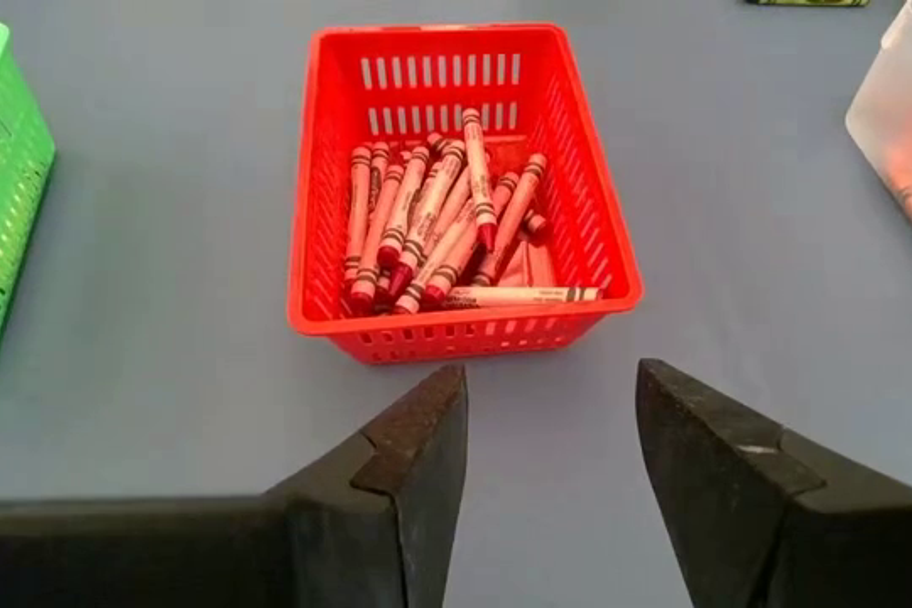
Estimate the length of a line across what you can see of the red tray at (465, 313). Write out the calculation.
Physical size ≈ 11.4 cm
Edges: (295, 196), (613, 189)
Size in pixels = √((613 - 295)² + (196 - 189)²) = 318 px
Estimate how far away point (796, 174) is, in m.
0.29
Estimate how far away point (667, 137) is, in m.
0.30
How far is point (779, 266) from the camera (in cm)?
25.9
